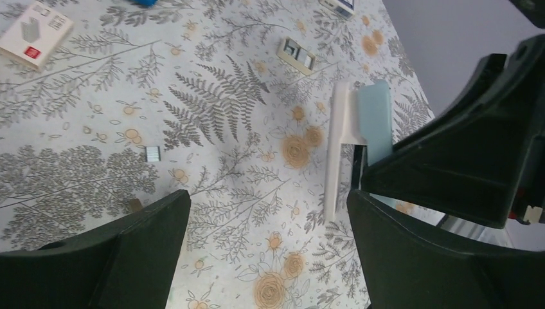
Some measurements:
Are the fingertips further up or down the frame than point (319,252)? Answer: up
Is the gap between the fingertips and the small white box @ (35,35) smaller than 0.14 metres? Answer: no
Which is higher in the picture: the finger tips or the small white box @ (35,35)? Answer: the small white box @ (35,35)
